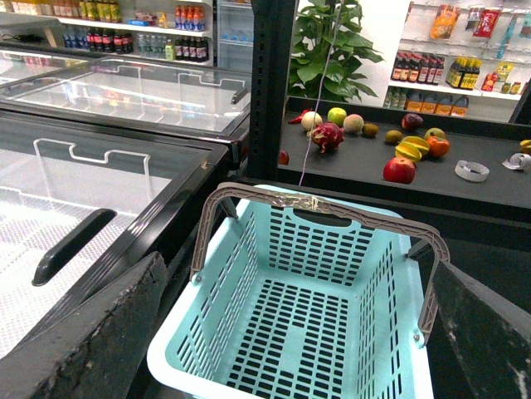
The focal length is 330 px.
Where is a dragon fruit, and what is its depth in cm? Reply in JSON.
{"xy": [327, 135], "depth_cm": 122.3}
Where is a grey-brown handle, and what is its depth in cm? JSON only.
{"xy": [283, 199], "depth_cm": 38.4}
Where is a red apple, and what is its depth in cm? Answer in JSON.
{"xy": [399, 170], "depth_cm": 105.5}
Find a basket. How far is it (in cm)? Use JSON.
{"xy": [301, 307], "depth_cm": 64.3}
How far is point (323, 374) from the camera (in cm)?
53.4
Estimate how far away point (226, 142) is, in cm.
88.5
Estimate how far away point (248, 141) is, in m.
0.955
